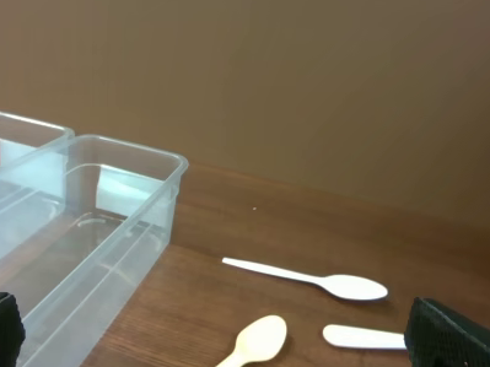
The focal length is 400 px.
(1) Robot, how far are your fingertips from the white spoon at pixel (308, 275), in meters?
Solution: 0.355
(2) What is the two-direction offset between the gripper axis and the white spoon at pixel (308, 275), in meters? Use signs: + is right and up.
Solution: (0.100, -0.209)
